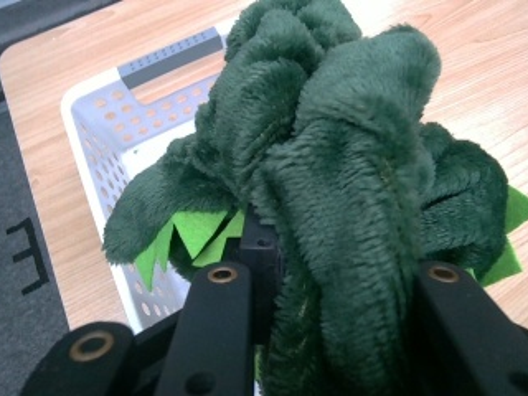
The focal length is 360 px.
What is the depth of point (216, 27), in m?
0.270
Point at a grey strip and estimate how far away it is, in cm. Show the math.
Location: (202, 45)
Opposite edges: (123, 78), (220, 36)
Span in pixels = sqrt((220 - 123)^2 + (78 - 36)^2) = 106 px
Actual span ≈ 7.8 cm
Depth = focal length * actual span / span in pixels = 360 * 7.8 / 106 = 26.5 cm
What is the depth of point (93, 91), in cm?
25.5
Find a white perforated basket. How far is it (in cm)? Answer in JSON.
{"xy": [121, 131], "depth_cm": 29.6}
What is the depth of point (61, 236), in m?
0.294
